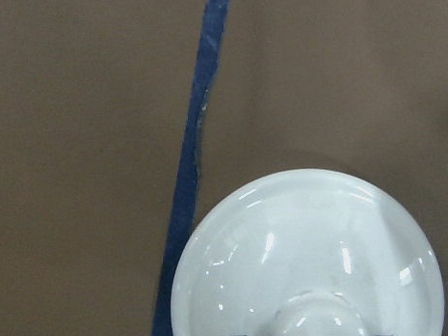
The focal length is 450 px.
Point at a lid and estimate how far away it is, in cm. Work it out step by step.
Pixel: (308, 253)
Opposite edges: (181, 258), (435, 258)
Size in the image = 435 - 181 = 254 px
Real size ≈ 9.8 cm
Distance = focal length · real size / size in the image = 450 · 9.8 / 254 = 17.4 cm
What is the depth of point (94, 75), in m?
0.182
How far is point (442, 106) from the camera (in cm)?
18.9
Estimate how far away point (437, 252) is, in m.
0.189
